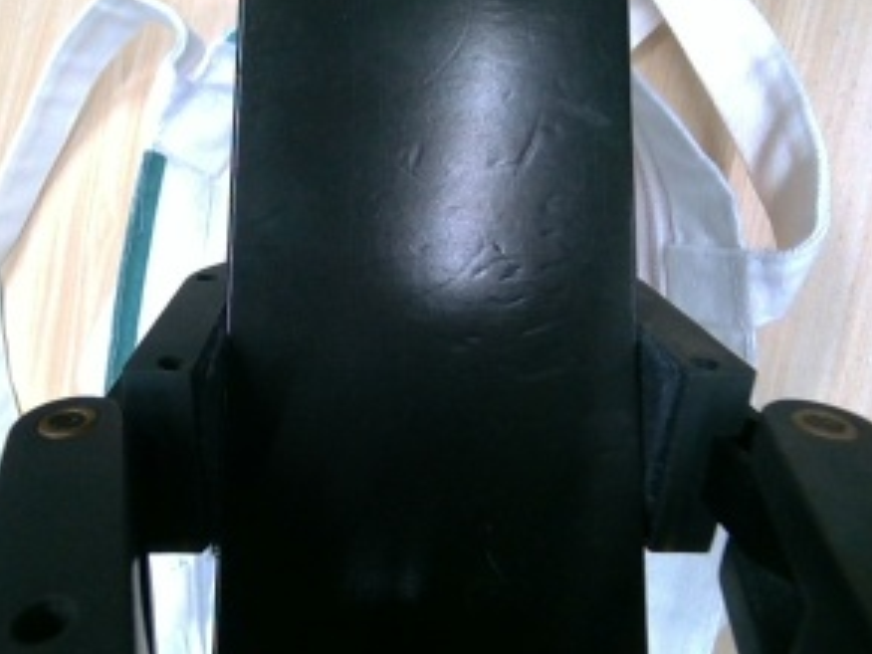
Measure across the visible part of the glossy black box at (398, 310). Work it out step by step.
True span ~ 5.3 cm
Edges: (231, 310), (631, 310)
Apparent span = 631 - 231 = 400 px
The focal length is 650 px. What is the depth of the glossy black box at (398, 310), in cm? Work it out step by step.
Distance = focal length * true span / apparent span = 650 * 5.3 / 400 = 8.6 cm
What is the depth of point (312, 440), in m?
0.08
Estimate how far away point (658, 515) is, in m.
0.08
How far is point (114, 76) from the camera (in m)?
0.33
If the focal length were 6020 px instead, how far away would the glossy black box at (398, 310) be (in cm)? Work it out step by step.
Distance = focal length * true span / apparent span = 6020 * 5.3 / 400 = 79.8 cm
